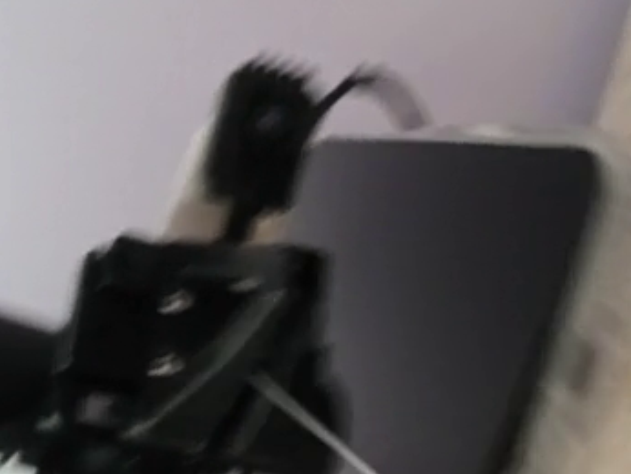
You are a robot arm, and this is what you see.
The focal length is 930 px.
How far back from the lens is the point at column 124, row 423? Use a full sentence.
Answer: From the lens, the point at column 124, row 423 is about 29.4 cm away.
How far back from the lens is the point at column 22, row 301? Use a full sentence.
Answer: From the lens, the point at column 22, row 301 is about 76.5 cm away.
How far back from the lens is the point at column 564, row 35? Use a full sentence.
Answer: From the lens, the point at column 564, row 35 is about 79.2 cm away.
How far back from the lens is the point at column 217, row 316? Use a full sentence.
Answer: From the lens, the point at column 217, row 316 is about 28.8 cm away.
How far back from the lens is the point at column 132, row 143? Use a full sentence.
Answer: From the lens, the point at column 132, row 143 is about 75.8 cm away.
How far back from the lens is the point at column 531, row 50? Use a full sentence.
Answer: From the lens, the point at column 531, row 50 is about 79.1 cm away.
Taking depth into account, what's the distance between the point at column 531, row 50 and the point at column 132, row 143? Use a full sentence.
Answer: The point at column 132, row 143 lies at a distance from the point at column 531, row 50 of about 35.1 cm.
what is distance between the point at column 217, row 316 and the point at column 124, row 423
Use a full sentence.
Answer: From the point at column 217, row 316 to the point at column 124, row 423 it is 4.7 cm.
